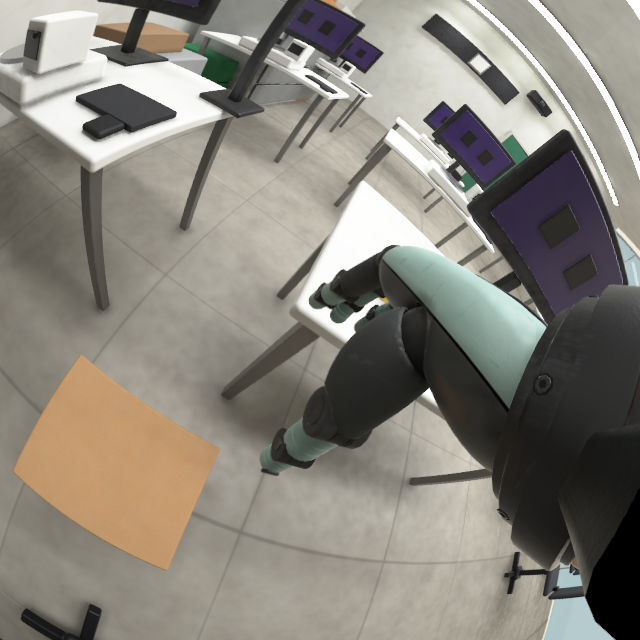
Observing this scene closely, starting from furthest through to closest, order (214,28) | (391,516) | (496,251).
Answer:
1. (496,251)
2. (214,28)
3. (391,516)

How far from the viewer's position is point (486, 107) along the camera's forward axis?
13.710ft

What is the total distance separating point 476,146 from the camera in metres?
1.808

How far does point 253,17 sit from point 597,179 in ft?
27.738

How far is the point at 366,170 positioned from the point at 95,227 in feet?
6.188

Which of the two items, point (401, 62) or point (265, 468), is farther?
point (401, 62)

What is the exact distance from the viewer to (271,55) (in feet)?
4.314

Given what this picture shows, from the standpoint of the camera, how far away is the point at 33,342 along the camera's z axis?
63.3 cm

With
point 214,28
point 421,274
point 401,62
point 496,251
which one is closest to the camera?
point 421,274

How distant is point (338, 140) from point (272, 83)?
125.0 cm

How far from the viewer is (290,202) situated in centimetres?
186.7

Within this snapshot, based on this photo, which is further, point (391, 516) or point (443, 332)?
point (391, 516)

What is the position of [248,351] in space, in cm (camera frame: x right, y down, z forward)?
(-31.7, 14.0, 118.8)

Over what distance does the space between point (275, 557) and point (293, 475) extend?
379mm

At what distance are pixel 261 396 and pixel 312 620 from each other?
111.4 cm

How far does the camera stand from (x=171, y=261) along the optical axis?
1147 millimetres

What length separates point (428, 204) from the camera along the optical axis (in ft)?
13.288

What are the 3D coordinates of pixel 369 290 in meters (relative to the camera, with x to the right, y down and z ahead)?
(0.027, -0.016, 0.146)

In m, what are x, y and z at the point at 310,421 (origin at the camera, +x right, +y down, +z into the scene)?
(-0.004, 0.038, 0.097)

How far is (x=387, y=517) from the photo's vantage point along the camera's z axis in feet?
3.804

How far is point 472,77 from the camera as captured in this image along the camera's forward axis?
3773 mm

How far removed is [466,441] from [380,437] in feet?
4.888

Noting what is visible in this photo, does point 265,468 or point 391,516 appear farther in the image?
point 391,516
